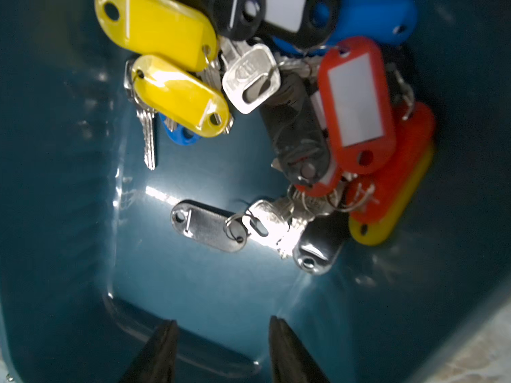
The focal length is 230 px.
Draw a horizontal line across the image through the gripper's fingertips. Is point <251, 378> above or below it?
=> below
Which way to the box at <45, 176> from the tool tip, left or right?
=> left
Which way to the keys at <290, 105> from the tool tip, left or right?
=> right
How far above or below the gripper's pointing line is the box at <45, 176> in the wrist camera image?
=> up by 0.051 m
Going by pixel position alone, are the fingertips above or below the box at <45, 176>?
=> below
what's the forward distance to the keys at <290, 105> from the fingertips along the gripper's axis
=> approximately 0.042 m
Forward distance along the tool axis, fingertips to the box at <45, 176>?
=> approximately 0.034 m
